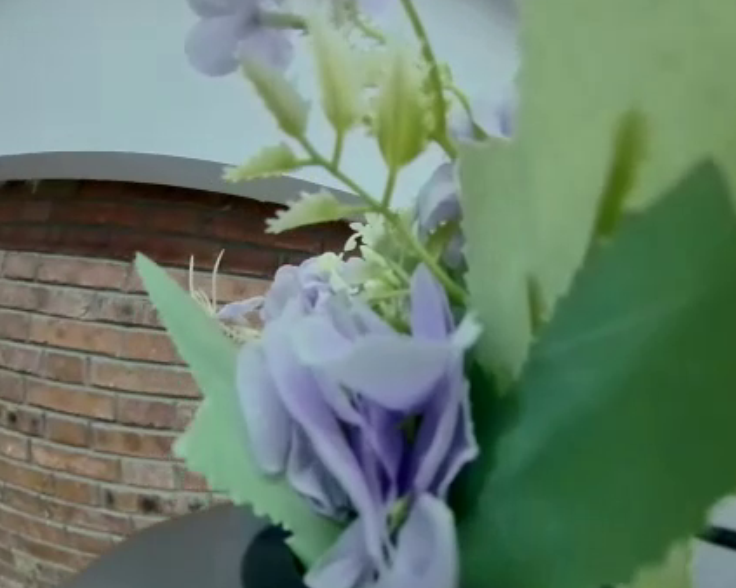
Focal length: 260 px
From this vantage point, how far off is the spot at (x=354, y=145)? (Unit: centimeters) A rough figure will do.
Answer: About 49 cm
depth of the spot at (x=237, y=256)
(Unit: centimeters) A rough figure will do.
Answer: About 52 cm
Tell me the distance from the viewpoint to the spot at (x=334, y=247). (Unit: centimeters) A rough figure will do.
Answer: About 58 cm
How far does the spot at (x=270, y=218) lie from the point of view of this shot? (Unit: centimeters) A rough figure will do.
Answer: About 55 cm
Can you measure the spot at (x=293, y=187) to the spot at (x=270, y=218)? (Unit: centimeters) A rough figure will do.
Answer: About 12 cm
